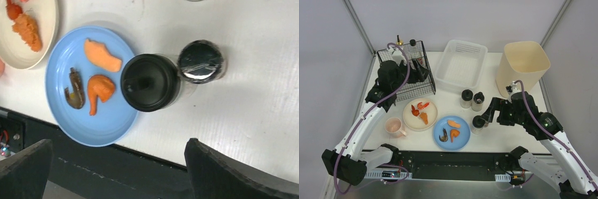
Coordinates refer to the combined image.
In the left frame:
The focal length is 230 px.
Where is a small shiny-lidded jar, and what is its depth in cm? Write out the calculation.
Location: (200, 62)
Edges: (192, 42), (208, 81)
Size in pixels = sqrt((208 - 192)^2 + (81 - 42)^2) = 42 px
Physical size ≈ 4.0 cm
Depth = focal length * physical size / size in pixels = 230 * 4.0 / 42 = 21.9 cm
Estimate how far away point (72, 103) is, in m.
0.428
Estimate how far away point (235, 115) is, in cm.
30.3
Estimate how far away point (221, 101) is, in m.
0.309
